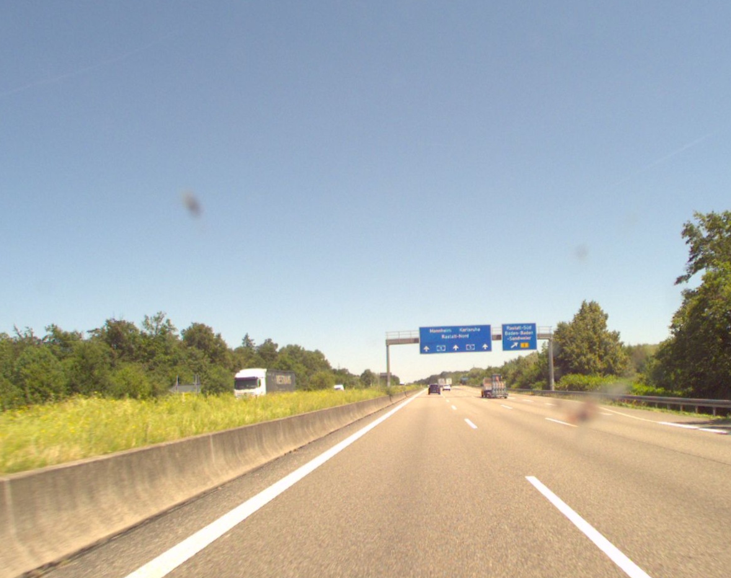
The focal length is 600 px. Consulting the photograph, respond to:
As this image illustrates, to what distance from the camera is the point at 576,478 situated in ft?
29.9

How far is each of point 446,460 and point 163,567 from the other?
7.66 m

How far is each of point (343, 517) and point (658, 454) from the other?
820 cm

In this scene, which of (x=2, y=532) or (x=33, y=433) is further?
(x=33, y=433)

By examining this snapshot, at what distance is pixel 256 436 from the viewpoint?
38.9 feet

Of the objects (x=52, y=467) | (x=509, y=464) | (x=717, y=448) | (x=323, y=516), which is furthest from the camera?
(x=717, y=448)

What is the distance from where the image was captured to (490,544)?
17.3 ft

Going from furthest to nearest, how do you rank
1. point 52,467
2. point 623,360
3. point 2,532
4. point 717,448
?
point 623,360, point 717,448, point 52,467, point 2,532

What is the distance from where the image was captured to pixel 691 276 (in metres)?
39.7

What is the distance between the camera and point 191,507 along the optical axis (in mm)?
7616

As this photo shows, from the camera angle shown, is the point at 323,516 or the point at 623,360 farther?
the point at 623,360

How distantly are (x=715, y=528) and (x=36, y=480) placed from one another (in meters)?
6.43

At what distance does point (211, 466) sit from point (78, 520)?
3620 mm

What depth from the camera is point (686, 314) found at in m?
36.7

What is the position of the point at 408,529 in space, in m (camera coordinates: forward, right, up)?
(6.03, 0.47, -2.50)

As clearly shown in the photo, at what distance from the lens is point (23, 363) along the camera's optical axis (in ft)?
261

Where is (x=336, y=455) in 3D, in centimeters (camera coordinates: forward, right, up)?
(1332, -60, -373)

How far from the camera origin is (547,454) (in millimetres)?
12247

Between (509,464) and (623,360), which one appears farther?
(623,360)

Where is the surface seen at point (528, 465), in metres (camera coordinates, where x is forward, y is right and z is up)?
(10.77, 3.12, -3.29)

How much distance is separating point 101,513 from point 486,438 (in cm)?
1247

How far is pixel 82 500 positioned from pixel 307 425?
10.7 meters

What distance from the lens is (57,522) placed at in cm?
554
